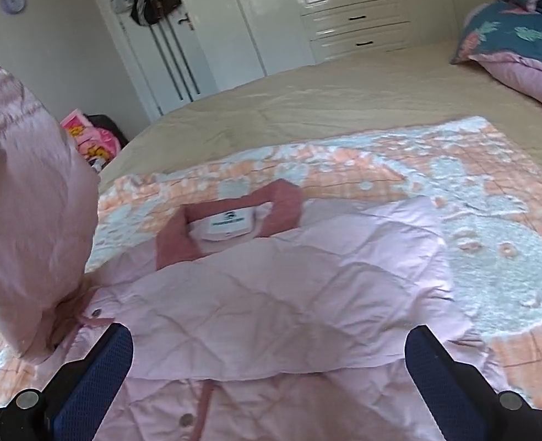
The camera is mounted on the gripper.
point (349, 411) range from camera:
0.233 m.
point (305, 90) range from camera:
1.163 m.
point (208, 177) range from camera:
0.712 m.
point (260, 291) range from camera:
0.335 m.
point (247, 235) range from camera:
0.486 m.
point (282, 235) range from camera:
0.398 m.
